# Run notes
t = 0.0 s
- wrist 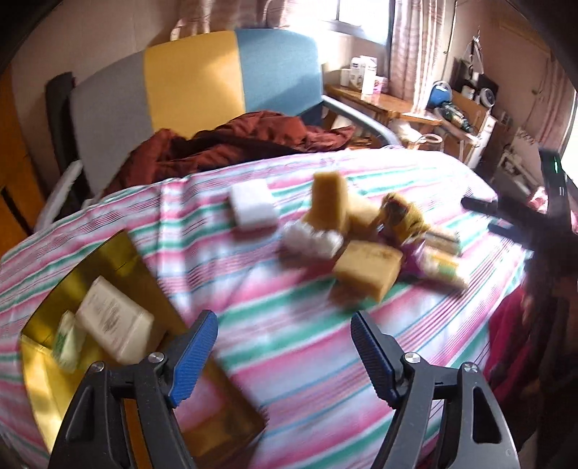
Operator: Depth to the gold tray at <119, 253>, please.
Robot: About 244 millimetres.
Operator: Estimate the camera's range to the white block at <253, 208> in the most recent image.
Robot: About 309 millimetres.
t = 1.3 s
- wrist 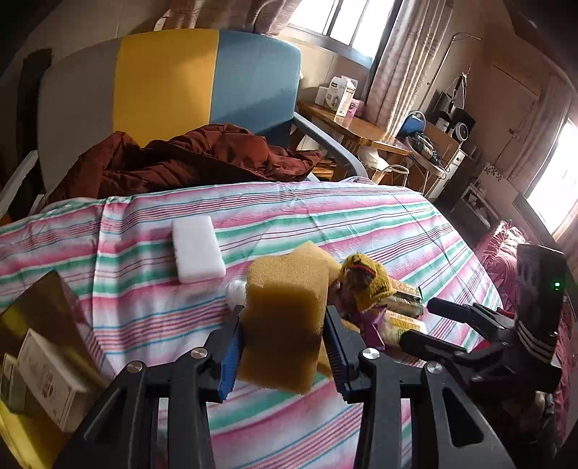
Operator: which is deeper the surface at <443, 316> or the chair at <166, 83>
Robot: The chair at <166, 83>.
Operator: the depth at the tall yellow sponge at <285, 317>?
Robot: About 101 millimetres.
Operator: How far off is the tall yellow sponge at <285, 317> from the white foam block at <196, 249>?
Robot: About 195 millimetres.
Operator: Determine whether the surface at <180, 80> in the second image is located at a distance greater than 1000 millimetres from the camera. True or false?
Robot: False.
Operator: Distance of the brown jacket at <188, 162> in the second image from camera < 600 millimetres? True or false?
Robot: True.
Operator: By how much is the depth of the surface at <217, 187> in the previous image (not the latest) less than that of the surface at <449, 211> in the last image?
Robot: 1763 millimetres.
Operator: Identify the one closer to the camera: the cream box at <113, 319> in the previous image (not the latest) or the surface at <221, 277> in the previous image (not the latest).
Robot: The cream box at <113, 319> in the previous image (not the latest).
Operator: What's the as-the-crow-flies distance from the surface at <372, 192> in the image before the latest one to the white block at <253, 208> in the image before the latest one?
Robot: About 227 millimetres.
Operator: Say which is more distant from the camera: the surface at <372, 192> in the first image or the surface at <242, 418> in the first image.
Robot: The surface at <372, 192> in the first image.
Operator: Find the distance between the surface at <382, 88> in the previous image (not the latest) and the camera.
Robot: About 1080 millimetres.
